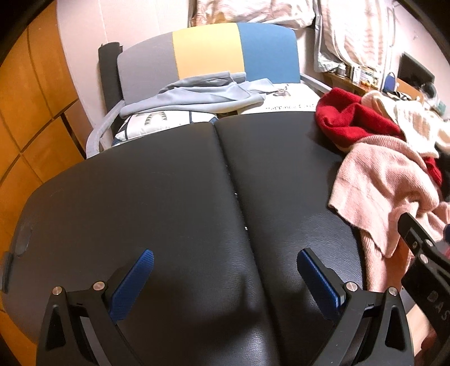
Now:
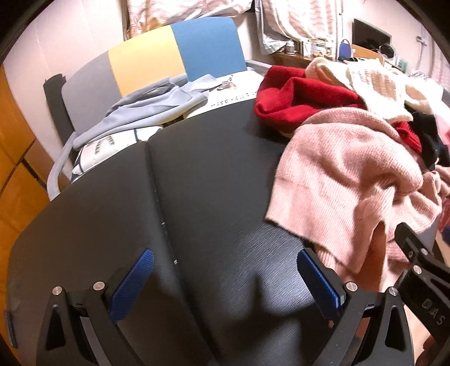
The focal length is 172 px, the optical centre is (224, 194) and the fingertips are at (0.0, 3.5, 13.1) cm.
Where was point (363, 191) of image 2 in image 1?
[395, 203]
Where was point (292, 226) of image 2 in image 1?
[346, 215]
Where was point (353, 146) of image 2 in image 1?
[393, 167]
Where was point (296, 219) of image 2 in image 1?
[350, 210]
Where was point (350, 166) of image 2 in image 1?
[390, 181]
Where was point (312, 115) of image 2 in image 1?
[365, 137]
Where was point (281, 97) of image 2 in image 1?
[343, 117]
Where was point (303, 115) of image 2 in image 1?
[359, 135]
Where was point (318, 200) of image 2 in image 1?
[366, 200]
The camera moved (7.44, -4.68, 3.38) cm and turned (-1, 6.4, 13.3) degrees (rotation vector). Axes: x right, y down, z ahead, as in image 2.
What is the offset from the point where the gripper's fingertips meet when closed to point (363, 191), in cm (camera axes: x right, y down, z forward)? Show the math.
Same point in image 1: (395, 203)
Lens distortion: too large to triangulate
Depth ~ 16.4 cm
Right of the camera ~ 17.4 cm
Down from the camera ~ -0.4 cm
From the fingertips = (right, down, depth) - fingertips = (17.4, -0.4, 16.4) - (0.0, 3.5, 13.1) = (17.4, -3.9, 3.3) cm
Between the fingers? no
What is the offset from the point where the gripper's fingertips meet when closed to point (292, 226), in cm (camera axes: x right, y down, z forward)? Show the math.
Same point in image 1: (346, 215)
Lens distortion: too large to triangulate
Depth ~ 18.0 cm
Right of the camera ~ 7.6 cm
Down from the camera ~ 3.6 cm
From the fingertips = (right, down, depth) - fingertips = (7.6, 3.6, 18.0) - (0.0, 3.5, 13.1) = (7.6, 0.1, 4.9) cm
Between the fingers? no
